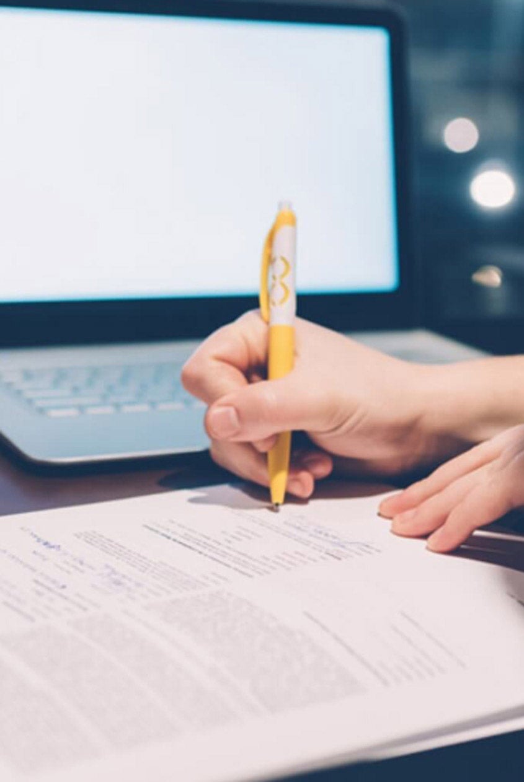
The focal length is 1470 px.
between the spot at (182, 61) and the pen clip at pixel (266, 274) which is further from camera
Return JSON.
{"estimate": "spot at (182, 61)"}

Estimate the distance that separates the pen clip at pixel (266, 274) and the yellow pen at pixel (278, 328). [metres] Return JSON.
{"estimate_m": 0.030}

How much distance lies between the spot at (412, 466) and the white pen barrel at pixel (283, 277), point to point? [metres] Return JSON.
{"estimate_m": 0.112}

quick check: the spot at (412, 466) or the spot at (390, 616) closer to cam? Return JSON.
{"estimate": "spot at (390, 616)"}

What distance is there between the spot at (53, 410) and the spot at (182, 61)? [metres] Return JSON.
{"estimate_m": 0.250}

